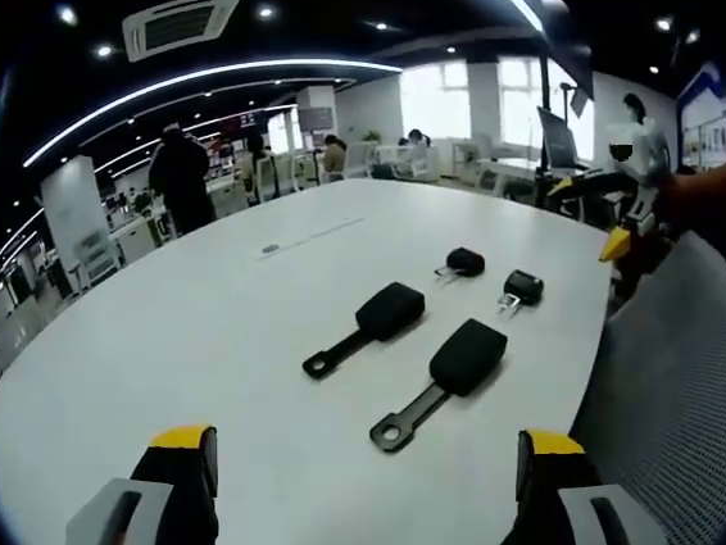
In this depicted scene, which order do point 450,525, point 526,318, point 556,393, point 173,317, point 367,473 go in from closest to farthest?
point 450,525 → point 367,473 → point 556,393 → point 526,318 → point 173,317

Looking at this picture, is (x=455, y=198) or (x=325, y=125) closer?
(x=455, y=198)

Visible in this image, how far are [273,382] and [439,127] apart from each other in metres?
4.94

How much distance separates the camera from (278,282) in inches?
16.80

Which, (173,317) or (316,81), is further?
(316,81)

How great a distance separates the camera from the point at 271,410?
0.22 metres

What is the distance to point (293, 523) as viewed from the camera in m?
0.13

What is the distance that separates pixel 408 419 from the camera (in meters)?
0.20

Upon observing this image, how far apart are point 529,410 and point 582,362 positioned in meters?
0.10

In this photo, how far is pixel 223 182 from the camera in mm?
2489

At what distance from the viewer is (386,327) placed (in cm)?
28.9

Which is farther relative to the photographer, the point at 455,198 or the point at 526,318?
the point at 455,198

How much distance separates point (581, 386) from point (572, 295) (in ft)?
0.57

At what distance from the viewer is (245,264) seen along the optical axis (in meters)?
0.51

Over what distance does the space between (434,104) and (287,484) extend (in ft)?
16.94

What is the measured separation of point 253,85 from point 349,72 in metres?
1.98

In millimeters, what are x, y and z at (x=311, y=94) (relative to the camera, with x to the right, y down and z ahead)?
(-1120, -3939, 4973)

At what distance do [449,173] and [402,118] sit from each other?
5.215 feet

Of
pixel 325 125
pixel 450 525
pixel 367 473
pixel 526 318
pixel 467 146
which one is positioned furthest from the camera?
pixel 325 125

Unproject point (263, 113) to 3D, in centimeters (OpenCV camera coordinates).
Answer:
(-227.4, -374.3, 524.9)

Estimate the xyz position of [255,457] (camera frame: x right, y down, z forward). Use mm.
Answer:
(-92, 155, 179)

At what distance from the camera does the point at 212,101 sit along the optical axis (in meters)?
4.36

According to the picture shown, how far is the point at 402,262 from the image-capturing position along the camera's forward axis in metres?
0.44
